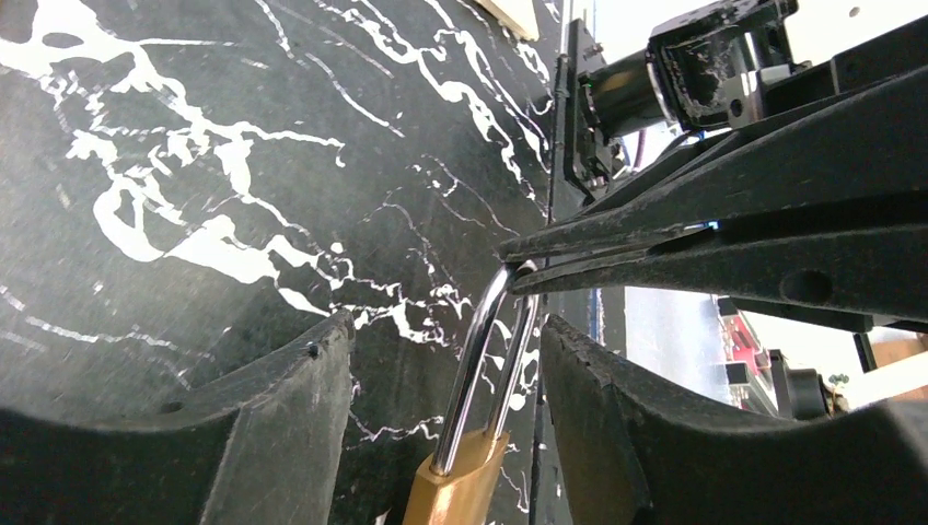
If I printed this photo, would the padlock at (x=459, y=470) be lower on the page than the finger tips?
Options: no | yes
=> yes
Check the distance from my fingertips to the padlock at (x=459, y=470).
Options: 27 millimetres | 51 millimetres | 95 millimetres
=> 51 millimetres
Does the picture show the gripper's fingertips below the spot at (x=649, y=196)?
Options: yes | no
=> yes
